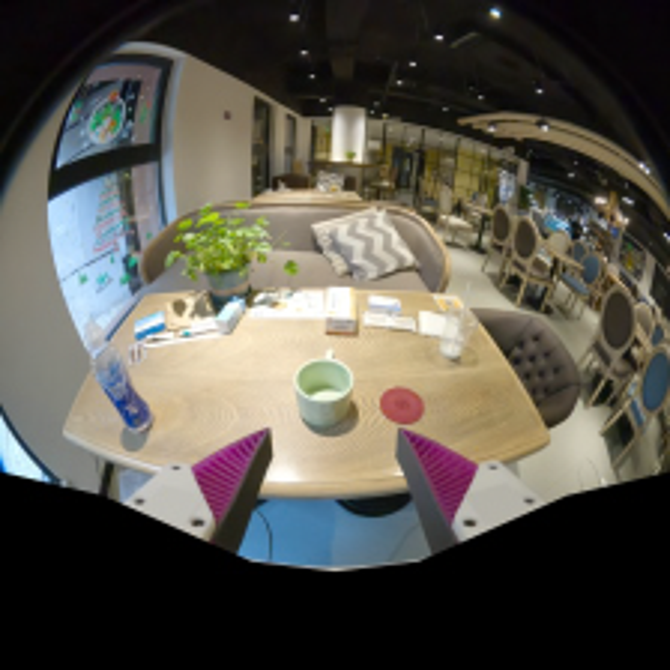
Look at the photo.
[INFO] nearer to lens (pixel (456,411) / pixel (480,288)): Pixel (456,411)
[INFO] pixel (480,288) to pixel (512,189) straight line: 15 feet
[INFO] Euclidean distance pixel (183,168) to pixel (258,142): 8 feet
[INFO] nearer item, pixel (267,521) vs pixel (258,142): Pixel (267,521)
[INFO] line length pixel (456,411) to pixel (339,142): 18 feet
[INFO] depth at pixel (183,168): 5 feet
